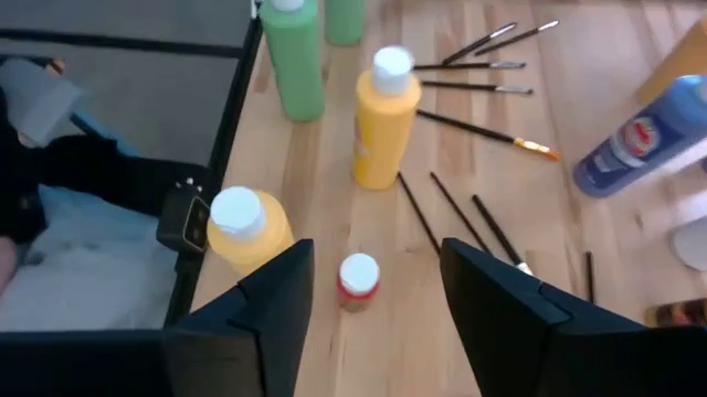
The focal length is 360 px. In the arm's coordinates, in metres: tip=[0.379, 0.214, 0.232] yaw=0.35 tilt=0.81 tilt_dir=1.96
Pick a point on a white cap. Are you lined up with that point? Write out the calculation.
White cap: at (358, 280)
Spot straight below the gripper: (375, 332)
Gap right in the picture ~ -0.013 m
Gap up in the picture ~ 0.026 m
Picture right, in the arm's axes = (cos(yaw), sin(yaw)) = (cos(0.35), sin(0.35)) = (0.939, 0.343)
Picture up, in the arm's axes = (-sin(yaw), cos(yaw)) = (-0.343, 0.939)
Move = gap right * picture right + gap up * picture up = -0.013 * (0.939, 0.343) + 0.026 * (-0.343, 0.939) = (-0.021, 0.020) m
Goal = tip + move = (0.379, 0.214) + (-0.021, 0.020) = (0.358, 0.234) m
Length of the move = sqrt((-0.021)**2 + 0.020**2) = 0.029 m
Lined up (within 0.02 m)? 0.029 >= 0.02, so no
